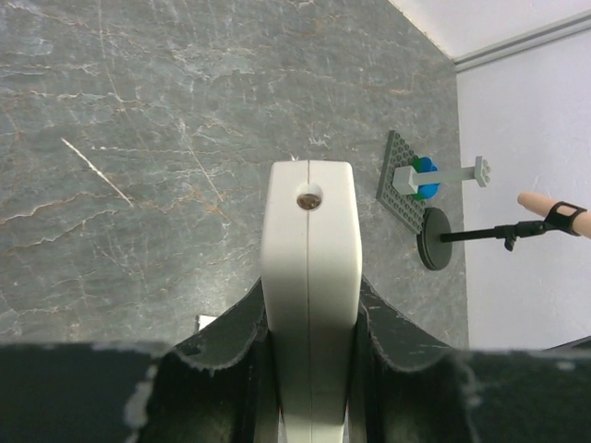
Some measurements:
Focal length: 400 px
Say whether the surface at <588, 145> is located less than 400mm from the camera that shot this. Return a boolean. -> False
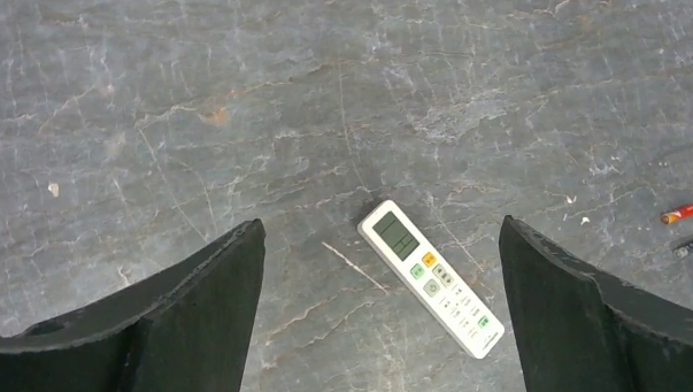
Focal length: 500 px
Say whether the surface at <338, 140> is located less than 900mm from the camera that shot this. Return a boolean. -> True
